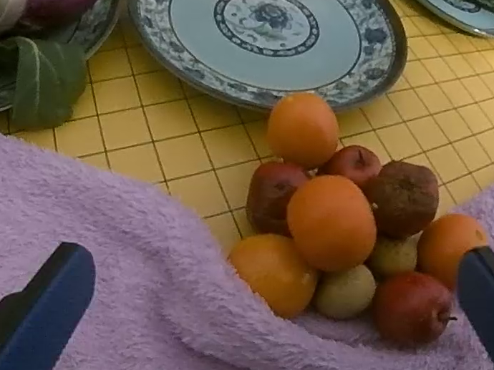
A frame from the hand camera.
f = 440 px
If this photo were printed as a transparency, would the orange at (x=328, y=210) appear on the left or right when viewed face-down?
Options: right | left
left
Which side of the image centre has room free of the smaller plate at (x=468, y=16), right or left?
Options: right | left
left
